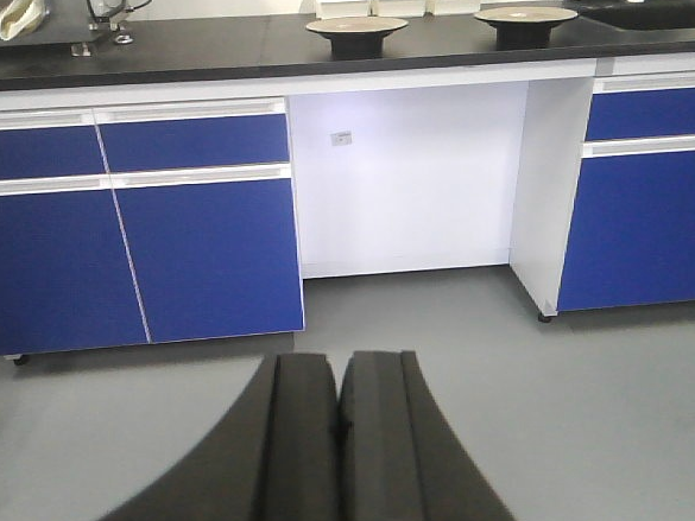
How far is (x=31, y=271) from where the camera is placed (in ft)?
4.44

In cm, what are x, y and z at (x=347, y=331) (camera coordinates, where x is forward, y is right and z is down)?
(162.8, -0.1, 19.7)

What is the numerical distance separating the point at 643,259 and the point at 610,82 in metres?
0.48

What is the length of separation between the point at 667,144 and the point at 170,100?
109.2 cm

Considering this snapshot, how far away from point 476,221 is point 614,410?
2.212 ft

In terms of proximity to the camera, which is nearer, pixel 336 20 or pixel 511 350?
pixel 336 20

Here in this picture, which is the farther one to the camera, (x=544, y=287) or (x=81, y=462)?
(x=544, y=287)

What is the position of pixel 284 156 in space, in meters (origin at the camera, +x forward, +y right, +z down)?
(1.277, -0.138, -0.229)

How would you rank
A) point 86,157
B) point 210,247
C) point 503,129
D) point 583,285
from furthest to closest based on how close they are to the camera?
point 503,129 → point 583,285 → point 210,247 → point 86,157

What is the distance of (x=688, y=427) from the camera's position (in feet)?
4.21

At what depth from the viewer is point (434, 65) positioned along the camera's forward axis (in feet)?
3.89

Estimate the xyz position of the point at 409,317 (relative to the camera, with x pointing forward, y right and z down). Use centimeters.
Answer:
(167.4, 17.4, 16.2)

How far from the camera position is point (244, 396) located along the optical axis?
0.10 meters

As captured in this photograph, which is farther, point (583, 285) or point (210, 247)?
point (583, 285)

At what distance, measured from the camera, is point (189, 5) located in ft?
5.79

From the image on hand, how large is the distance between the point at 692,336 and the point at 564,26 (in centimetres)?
85.6

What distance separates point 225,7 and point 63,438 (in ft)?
4.20

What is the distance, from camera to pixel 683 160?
1.36 m

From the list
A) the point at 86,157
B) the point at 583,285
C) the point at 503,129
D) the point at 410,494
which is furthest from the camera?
the point at 503,129

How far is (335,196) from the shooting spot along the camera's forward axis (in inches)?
67.45

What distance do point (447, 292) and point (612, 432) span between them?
24.59 inches

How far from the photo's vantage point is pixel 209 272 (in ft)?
4.60

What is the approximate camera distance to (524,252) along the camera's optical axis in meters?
1.73
